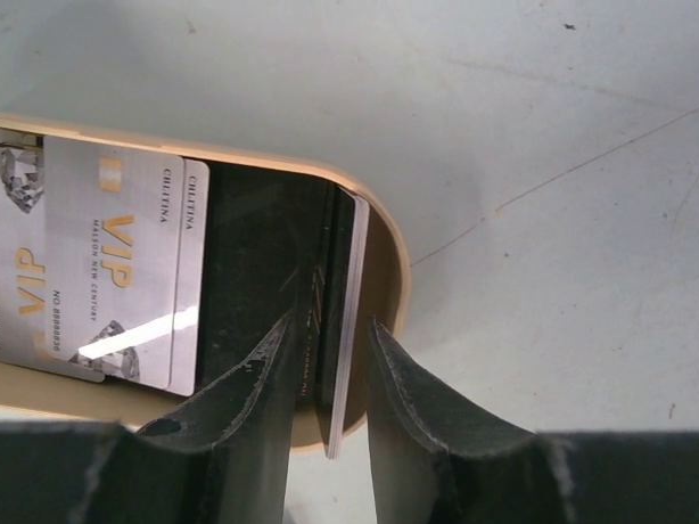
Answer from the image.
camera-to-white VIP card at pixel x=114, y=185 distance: 16.4 cm
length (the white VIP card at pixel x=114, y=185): 8.3 cm
